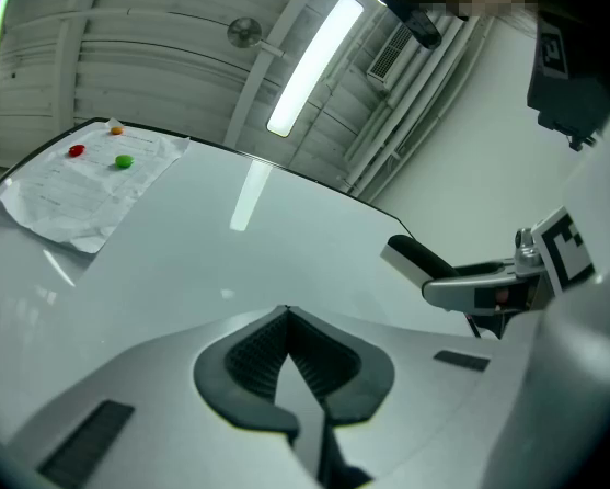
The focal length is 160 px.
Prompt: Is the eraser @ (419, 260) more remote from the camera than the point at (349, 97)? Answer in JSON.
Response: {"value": false}

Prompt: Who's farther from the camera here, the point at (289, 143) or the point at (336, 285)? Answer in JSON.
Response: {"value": "point at (289, 143)"}

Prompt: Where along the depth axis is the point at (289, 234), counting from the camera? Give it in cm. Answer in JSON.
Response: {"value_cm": 25.0}

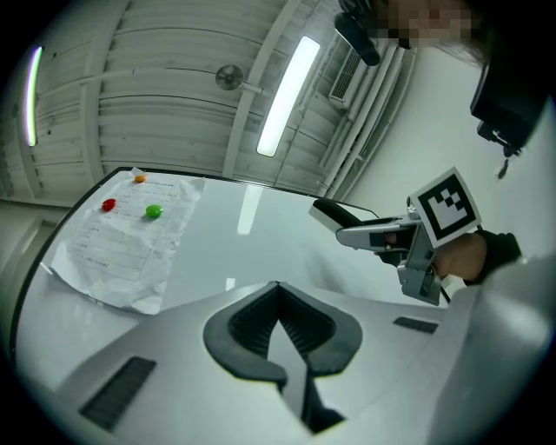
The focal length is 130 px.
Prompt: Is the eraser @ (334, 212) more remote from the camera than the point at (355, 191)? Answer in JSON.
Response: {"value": false}

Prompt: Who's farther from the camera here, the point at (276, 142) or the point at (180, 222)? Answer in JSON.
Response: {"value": "point at (276, 142)"}

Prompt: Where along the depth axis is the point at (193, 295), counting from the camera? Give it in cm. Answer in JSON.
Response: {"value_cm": 12.1}

